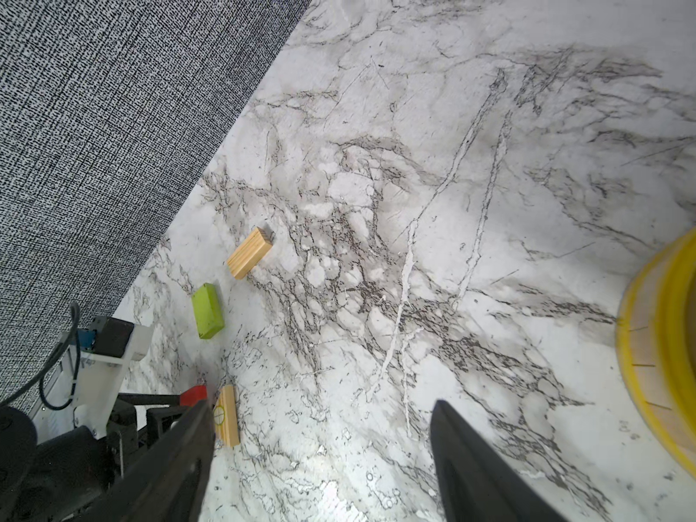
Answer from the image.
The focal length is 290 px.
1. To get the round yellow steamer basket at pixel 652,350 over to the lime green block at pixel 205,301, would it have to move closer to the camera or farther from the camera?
farther
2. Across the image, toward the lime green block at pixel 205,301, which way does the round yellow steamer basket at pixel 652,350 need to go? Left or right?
left
